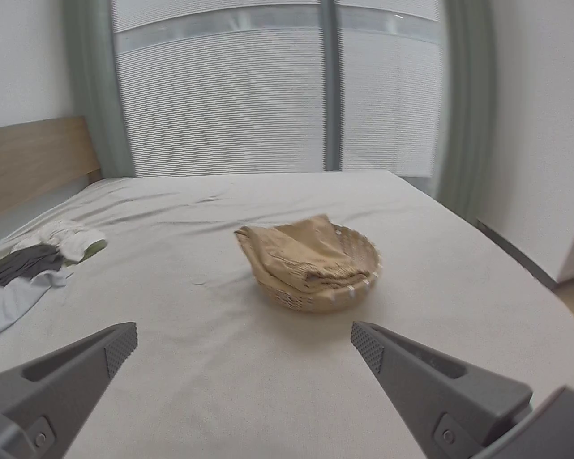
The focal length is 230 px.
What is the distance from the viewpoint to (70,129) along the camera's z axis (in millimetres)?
944

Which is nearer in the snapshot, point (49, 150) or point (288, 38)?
point (49, 150)

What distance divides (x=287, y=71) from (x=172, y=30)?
79.4 cm

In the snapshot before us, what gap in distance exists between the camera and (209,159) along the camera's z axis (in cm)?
142.0

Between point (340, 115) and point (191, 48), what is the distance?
101.0 centimetres

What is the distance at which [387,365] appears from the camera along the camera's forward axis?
8.0 centimetres

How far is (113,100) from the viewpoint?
3.440ft

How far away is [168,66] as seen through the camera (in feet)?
3.699

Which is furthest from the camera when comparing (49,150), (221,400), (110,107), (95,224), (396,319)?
(110,107)

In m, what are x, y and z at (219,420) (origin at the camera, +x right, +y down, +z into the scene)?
(-0.079, 0.260, 0.255)

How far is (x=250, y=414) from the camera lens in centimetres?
26.8

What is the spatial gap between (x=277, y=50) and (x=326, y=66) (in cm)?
31.2

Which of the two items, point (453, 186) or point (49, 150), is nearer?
point (49, 150)

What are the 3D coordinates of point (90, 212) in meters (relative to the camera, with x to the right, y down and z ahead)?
(-0.863, -0.061, 0.794)

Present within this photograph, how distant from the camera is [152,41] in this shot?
1.034m

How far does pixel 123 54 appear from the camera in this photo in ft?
3.405

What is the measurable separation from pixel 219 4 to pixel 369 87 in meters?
1.049

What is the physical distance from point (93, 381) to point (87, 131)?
175.8cm

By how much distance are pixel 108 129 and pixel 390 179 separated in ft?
5.772

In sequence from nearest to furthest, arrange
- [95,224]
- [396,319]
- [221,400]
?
[221,400]
[396,319]
[95,224]

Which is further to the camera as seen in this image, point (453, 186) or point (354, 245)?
point (453, 186)

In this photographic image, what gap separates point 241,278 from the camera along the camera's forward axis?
1.697 feet

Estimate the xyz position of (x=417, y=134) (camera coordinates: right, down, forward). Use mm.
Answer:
(860, -581, 1352)
